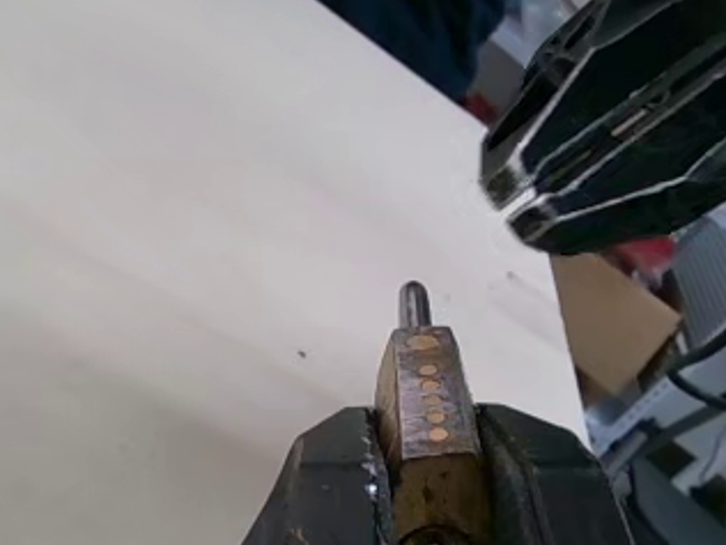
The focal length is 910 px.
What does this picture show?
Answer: A dark gripper holds a brass-coloured padlock edge-on above a white surface, with another dark gripper at the upper right and some clutter beyond the surface's edge.
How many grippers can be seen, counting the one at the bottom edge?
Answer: Two grippers can be seen.
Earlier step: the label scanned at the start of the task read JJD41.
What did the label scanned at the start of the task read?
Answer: JJD41
Looking at this photo, what's the depth of the tiny padlock seen at (430, 444)?
Answer: 8.9 centimetres
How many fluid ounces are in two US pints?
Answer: Two US pints are 32 US fluid ounces.
How far away does the surface at (531, 488) sit from the point where this was shot?
Answer: 7.5 centimetres
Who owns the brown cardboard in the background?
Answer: The photo can't tell me who owns the cardboard.
